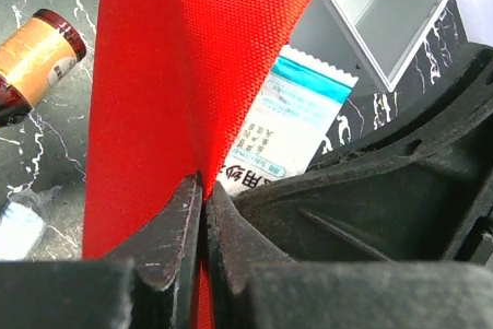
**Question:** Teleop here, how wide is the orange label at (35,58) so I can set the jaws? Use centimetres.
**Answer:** 4.6 centimetres

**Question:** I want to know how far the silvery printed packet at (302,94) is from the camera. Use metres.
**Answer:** 0.157 metres

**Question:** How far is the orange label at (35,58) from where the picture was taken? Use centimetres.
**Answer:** 28.0 centimetres

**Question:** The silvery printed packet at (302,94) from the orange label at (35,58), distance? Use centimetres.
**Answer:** 19.5 centimetres

